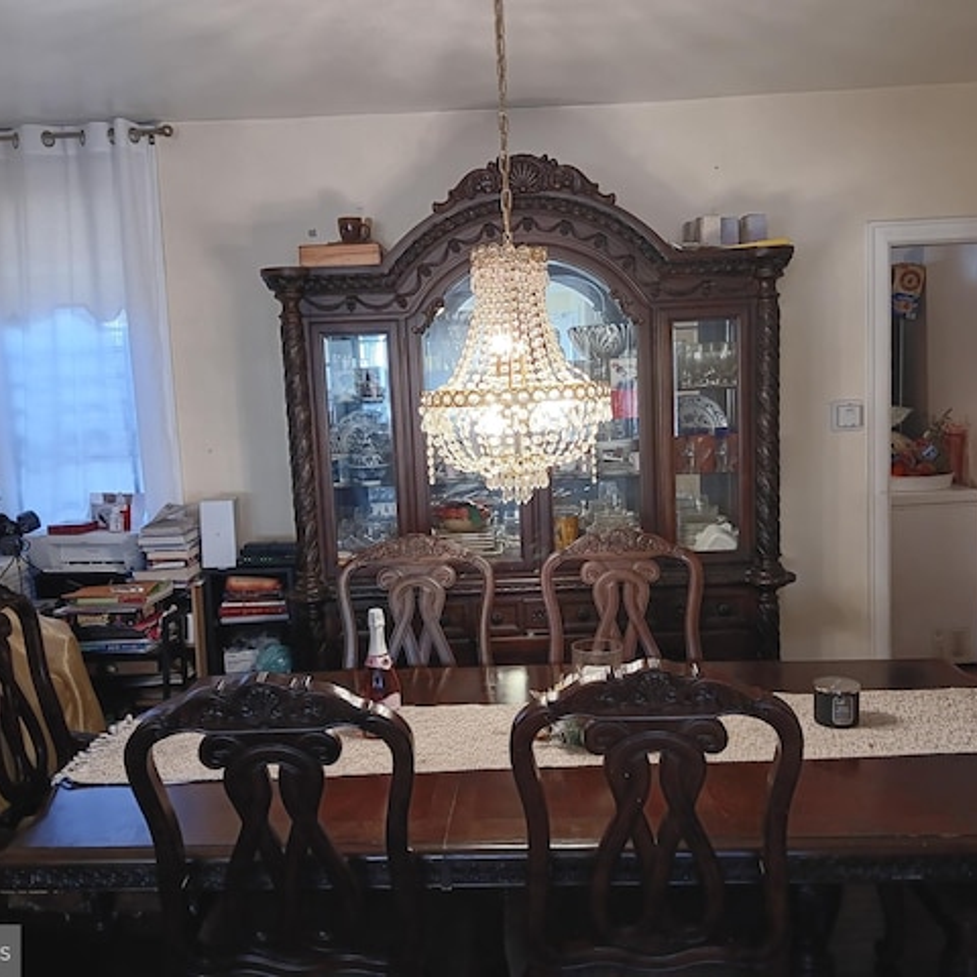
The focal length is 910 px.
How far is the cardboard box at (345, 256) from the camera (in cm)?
306.8
